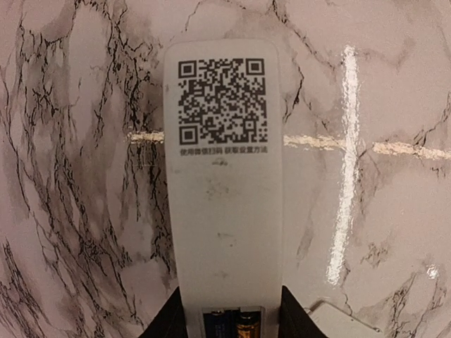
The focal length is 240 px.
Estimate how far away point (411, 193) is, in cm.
9.7
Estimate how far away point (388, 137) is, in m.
0.09
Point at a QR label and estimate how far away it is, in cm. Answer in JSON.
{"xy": [223, 91], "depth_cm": 6.4}
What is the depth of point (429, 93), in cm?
8.8
